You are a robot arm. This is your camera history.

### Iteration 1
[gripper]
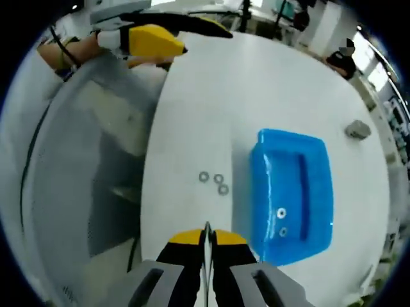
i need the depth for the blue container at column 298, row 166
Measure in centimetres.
19.3 centimetres
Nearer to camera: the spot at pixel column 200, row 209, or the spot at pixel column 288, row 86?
The spot at pixel column 200, row 209
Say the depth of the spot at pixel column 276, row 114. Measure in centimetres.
22.8 centimetres

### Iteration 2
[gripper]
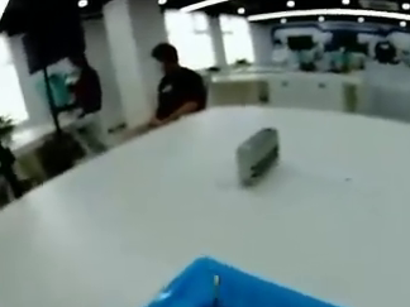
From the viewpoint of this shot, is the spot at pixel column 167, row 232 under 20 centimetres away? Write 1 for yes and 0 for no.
0

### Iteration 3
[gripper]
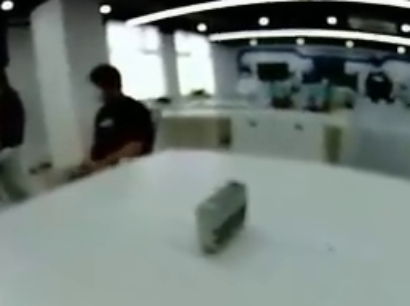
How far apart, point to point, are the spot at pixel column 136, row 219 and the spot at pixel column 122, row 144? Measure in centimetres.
154.0 centimetres

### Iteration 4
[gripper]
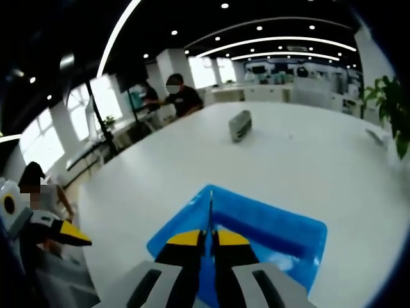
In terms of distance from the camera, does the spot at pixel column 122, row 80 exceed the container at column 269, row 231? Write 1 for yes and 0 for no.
1
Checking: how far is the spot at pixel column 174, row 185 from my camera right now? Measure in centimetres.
29.5 centimetres

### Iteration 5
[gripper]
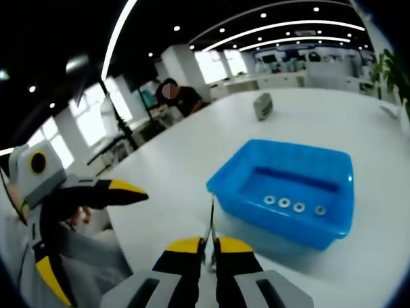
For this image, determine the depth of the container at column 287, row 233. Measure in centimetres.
11.5 centimetres
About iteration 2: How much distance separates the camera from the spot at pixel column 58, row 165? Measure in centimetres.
220.1 centimetres
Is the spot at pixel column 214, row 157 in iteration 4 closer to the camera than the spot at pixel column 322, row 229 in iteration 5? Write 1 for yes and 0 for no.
0
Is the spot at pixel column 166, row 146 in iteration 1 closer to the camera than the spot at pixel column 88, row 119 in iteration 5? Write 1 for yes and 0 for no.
1
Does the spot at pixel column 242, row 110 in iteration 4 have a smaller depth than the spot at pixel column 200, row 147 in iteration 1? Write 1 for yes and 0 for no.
0
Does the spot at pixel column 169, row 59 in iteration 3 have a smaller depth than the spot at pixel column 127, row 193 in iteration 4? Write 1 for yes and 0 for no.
0
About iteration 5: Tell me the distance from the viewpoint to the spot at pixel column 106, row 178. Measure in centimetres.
52.9 centimetres
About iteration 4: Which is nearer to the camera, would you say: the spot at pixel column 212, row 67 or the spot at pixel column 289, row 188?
The spot at pixel column 289, row 188
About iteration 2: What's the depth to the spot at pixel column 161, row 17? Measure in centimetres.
380.4 centimetres
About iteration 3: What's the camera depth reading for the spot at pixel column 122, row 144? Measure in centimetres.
205.9 centimetres
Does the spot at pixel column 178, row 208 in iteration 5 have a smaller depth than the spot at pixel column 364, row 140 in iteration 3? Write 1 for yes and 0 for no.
1
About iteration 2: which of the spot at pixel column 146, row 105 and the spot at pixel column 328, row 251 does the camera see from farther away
The spot at pixel column 146, row 105
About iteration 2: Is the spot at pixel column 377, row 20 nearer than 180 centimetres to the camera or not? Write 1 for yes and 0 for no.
0
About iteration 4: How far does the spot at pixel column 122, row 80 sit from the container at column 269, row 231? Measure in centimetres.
192.2 centimetres
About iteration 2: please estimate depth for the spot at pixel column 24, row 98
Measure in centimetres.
327.2 centimetres
